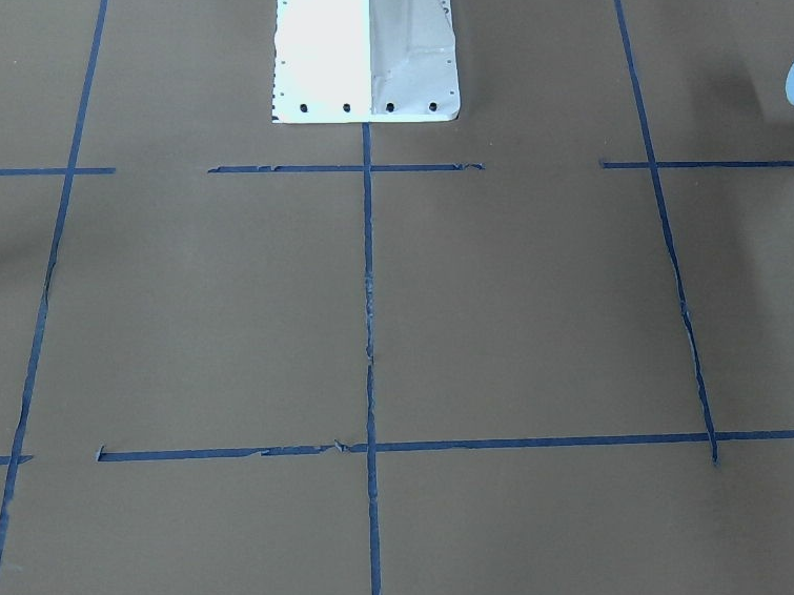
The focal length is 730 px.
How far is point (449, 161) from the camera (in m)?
1.01
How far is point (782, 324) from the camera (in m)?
0.93
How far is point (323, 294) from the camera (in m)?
0.92
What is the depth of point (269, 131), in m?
1.02
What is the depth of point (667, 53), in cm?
111.6
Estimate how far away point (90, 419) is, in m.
0.84
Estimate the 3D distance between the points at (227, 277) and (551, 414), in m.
0.44
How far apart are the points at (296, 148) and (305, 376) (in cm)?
34.2
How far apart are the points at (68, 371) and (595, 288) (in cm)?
65.3
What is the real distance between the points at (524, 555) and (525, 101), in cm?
65.1
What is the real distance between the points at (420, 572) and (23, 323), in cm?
56.2
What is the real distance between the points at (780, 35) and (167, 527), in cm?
114.0
